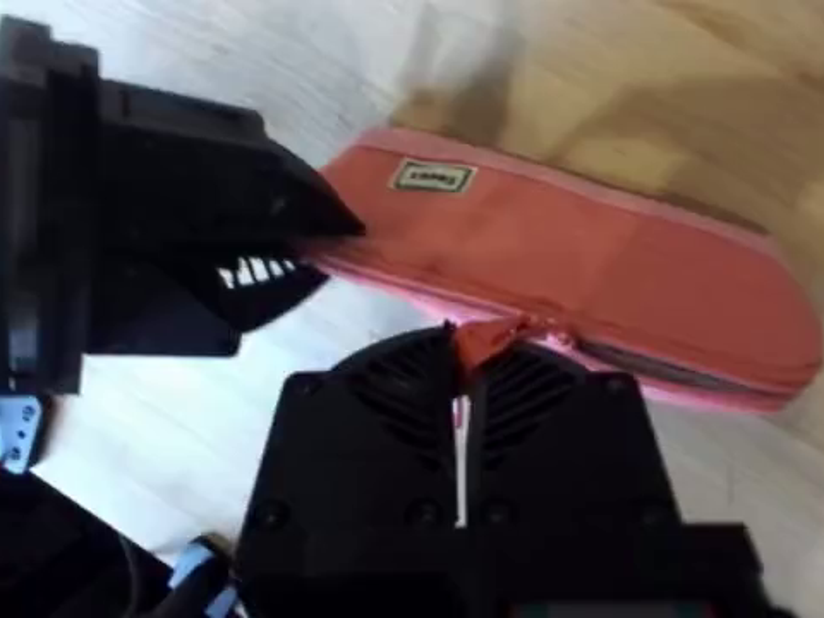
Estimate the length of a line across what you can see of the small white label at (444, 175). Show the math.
Physical span ~ 3.5 cm
Opposite edges: (396, 173), (473, 177)
Span in pixels = sqrt((473 - 396)**2 + (177 - 173)**2) = 77 px
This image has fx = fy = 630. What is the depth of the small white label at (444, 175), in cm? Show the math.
Distance from the camera = focal length * physical span / span in pixels = 630 * 3.5 / 77 = 28.6 cm
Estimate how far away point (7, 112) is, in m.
0.16
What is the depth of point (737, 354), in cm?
22.2
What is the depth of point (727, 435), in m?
0.32
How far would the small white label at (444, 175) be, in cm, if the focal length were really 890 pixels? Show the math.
Distance from the camera = focal length * physical span / span in pixels = 890 * 3.5 / 77 = 40.5 cm
